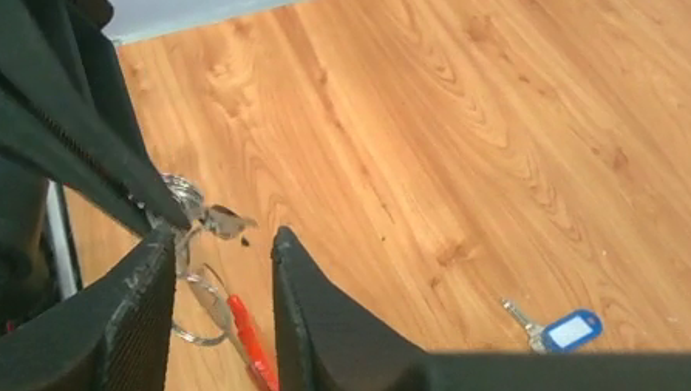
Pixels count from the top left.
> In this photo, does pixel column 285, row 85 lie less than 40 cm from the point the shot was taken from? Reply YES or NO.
NO
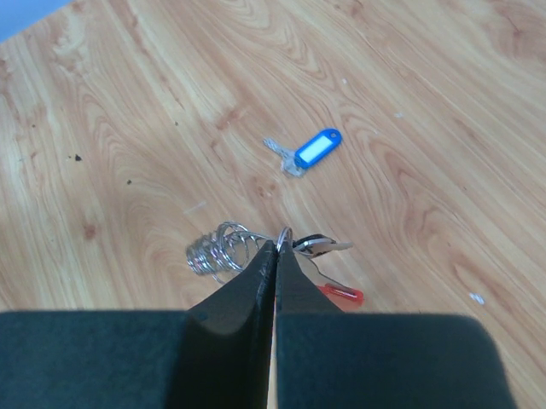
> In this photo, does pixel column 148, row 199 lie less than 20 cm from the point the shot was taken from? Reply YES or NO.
NO
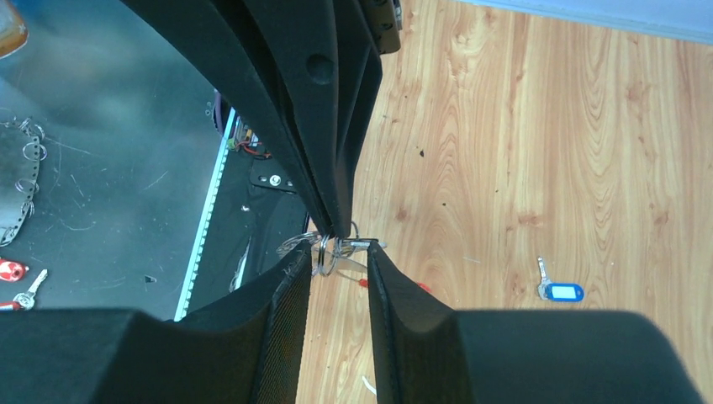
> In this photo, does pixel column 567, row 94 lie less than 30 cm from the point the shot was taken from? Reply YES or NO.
NO
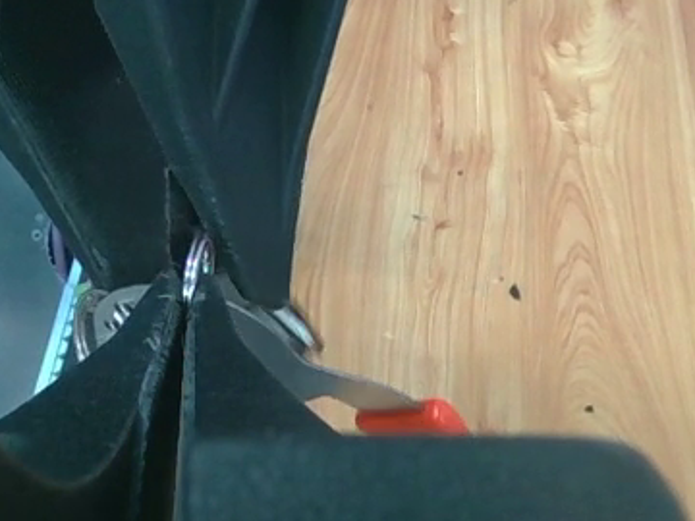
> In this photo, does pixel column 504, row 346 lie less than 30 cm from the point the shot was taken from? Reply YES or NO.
NO
